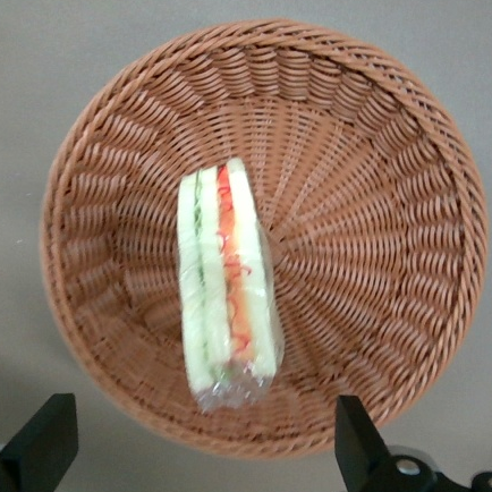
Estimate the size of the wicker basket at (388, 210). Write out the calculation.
Physical size: about 28.9 cm
Edge pixels: (101, 387), (427, 91)
Size in the image = sqrt((427 - 101)^2 + (387 - 91)^2) = 440 px
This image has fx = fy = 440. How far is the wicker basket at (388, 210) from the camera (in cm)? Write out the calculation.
Distance = focal length * physical size / size in the image = 440 * 28.9 / 440 = 28.9 cm
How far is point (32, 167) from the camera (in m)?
0.336
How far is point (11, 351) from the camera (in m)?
0.370
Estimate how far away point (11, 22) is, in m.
0.314
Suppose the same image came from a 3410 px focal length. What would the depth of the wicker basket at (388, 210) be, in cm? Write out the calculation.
Distance = focal length * physical size / size in the image = 3410 * 28.9 / 440 = 224.0 cm
